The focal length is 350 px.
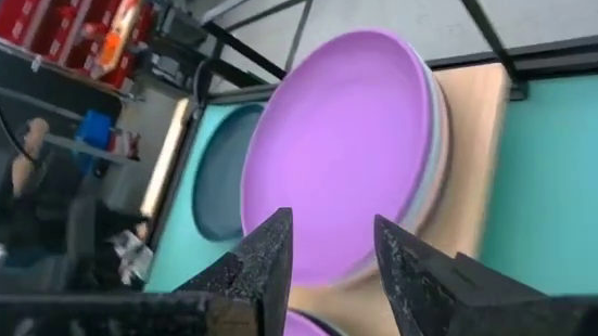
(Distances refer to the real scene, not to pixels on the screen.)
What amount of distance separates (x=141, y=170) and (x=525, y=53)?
2.820 meters

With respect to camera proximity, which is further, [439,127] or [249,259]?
[439,127]

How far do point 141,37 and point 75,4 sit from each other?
3.402 feet

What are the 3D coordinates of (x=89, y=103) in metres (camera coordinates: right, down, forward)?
(-2.219, -0.684, 3.646)

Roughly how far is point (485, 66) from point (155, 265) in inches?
21.96

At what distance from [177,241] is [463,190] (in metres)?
0.458

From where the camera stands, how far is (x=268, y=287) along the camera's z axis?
0.218ft

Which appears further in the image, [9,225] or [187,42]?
[187,42]

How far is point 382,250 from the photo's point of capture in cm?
9.5

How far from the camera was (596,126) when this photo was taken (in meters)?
0.223

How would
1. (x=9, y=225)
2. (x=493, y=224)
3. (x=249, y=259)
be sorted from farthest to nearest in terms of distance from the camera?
(x=9, y=225), (x=493, y=224), (x=249, y=259)

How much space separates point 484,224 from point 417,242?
0.671 feet

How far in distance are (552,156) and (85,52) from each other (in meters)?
3.790

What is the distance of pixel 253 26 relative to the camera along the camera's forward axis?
2.465 m

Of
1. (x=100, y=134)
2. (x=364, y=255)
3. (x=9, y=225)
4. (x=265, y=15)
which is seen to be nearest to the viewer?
(x=364, y=255)

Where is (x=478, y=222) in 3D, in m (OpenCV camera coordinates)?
(0.112, 0.034, 0.221)

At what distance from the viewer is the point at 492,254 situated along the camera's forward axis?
24.4 cm

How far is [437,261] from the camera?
7.1 centimetres

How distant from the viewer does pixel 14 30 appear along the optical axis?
2929mm

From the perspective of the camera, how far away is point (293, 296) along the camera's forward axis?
307 mm

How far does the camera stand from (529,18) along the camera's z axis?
1.050 m

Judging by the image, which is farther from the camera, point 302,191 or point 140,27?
point 140,27

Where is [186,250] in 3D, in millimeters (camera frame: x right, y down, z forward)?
(-172, 126, 533)
